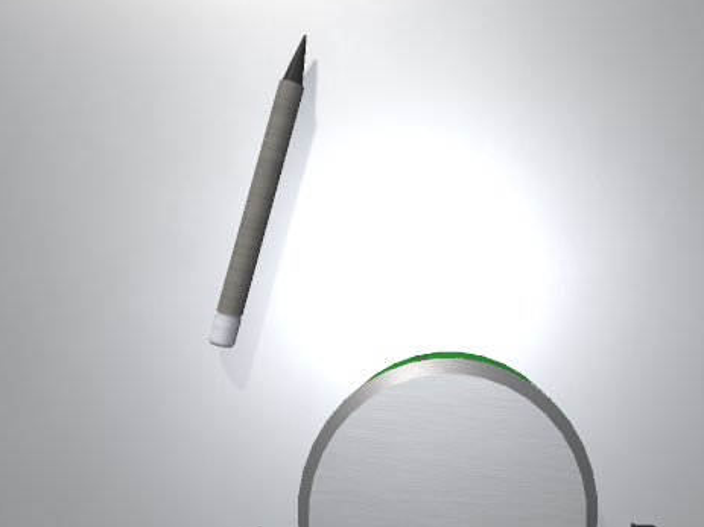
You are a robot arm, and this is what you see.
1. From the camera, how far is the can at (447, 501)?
The camera sees the can at (447, 501) at a depth of 0.170m.
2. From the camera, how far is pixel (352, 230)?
The camera sees pixel (352, 230) at a depth of 0.216m.
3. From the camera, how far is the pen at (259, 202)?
The camera sees the pen at (259, 202) at a depth of 0.213m.
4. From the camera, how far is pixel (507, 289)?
The camera sees pixel (507, 289) at a depth of 0.206m.
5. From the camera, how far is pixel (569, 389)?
The camera sees pixel (569, 389) at a depth of 0.200m.
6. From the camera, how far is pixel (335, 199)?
The camera sees pixel (335, 199) at a depth of 0.217m.
